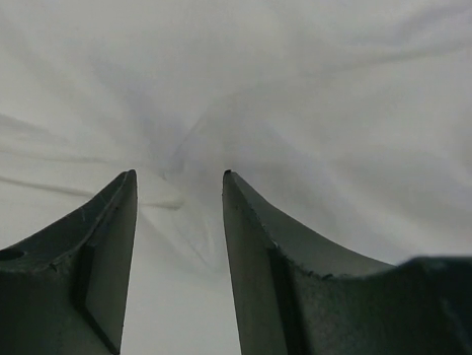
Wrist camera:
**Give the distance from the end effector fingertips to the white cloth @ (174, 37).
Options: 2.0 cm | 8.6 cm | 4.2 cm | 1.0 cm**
8.6 cm

